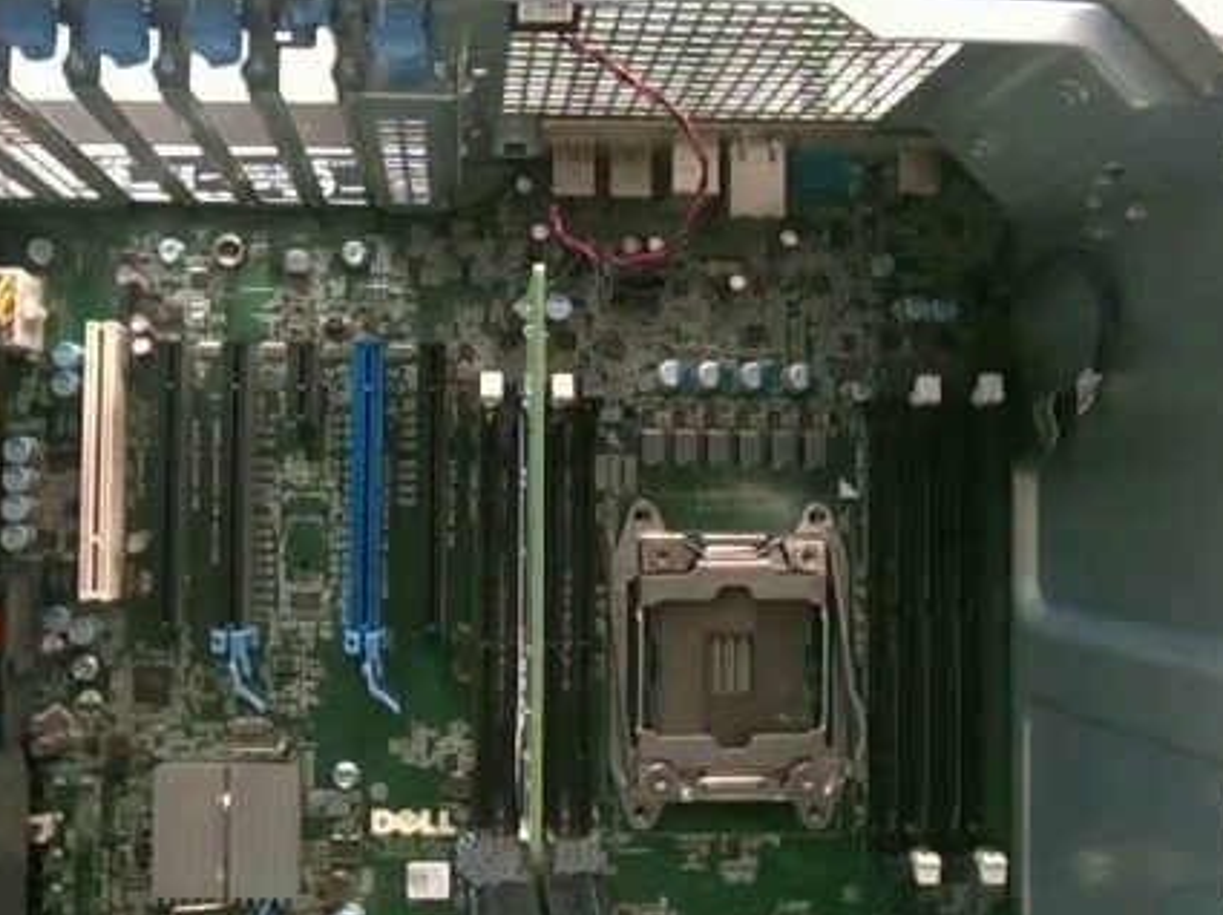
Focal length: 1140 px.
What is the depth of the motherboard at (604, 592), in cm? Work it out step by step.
Physical span: about 29.2 cm
Opposite edges: (47, 613), (970, 579)
Span in pixels = sqrt((970 - 47)^2 + (613 - 579)^2) = 924 px
Depth = focal length * physical span / span in pixels = 1140 * 29.2 / 924 = 36.0 cm
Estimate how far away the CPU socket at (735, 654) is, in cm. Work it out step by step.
Physical span: about 8.4 cm
Opposite edges: (735, 533), (735, 801)
Span in pixels = 801 - 533 = 268 px
Depth = focal length * physical span / span in pixels = 1140 * 8.4 / 268 = 35.7 cm
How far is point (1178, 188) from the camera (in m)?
0.28
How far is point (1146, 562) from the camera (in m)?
0.30
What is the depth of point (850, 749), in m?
0.36
